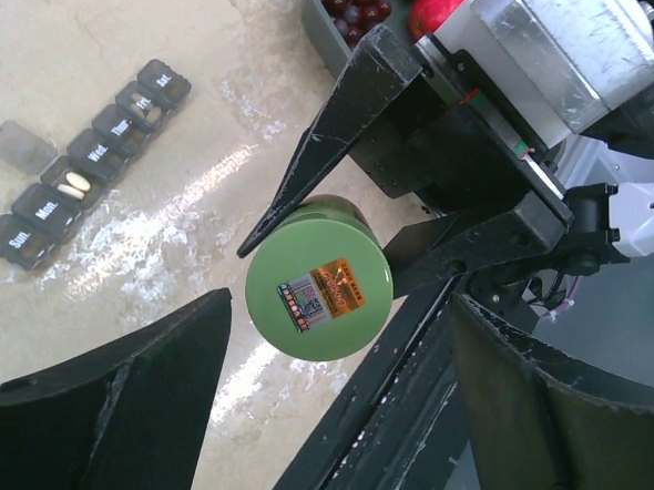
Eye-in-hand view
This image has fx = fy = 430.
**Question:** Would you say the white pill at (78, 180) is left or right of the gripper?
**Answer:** left

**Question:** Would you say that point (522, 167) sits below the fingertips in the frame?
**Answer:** no

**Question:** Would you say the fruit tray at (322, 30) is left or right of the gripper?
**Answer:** left

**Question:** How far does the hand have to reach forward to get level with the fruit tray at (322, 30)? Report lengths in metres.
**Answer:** 0.361 metres

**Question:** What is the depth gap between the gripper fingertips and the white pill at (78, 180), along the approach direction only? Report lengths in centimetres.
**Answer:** 17.7 centimetres

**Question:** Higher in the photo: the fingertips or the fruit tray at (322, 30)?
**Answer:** the fruit tray at (322, 30)

